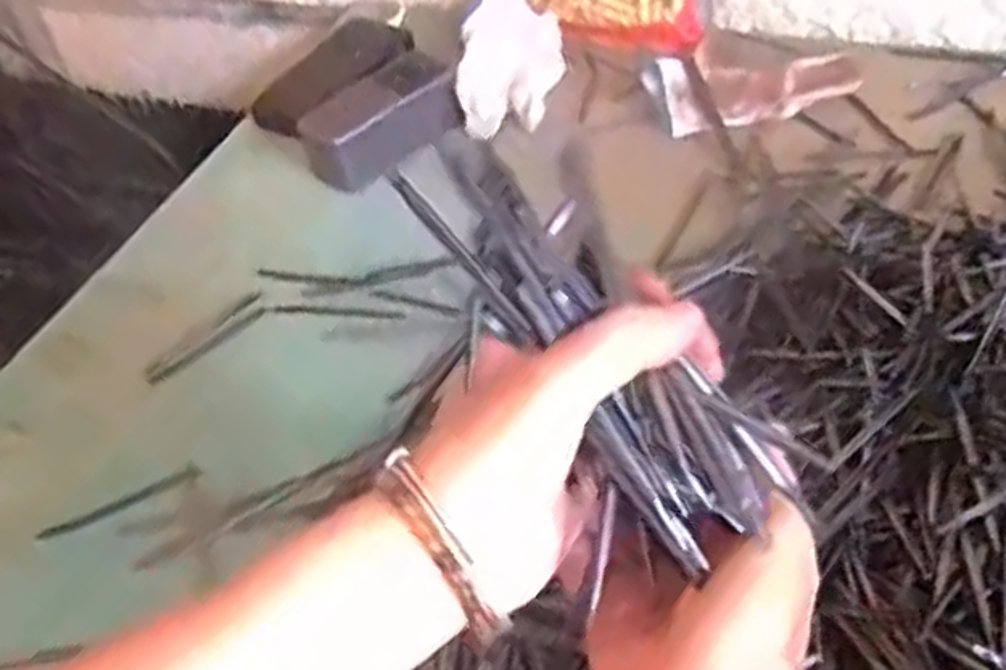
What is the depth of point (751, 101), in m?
0.78
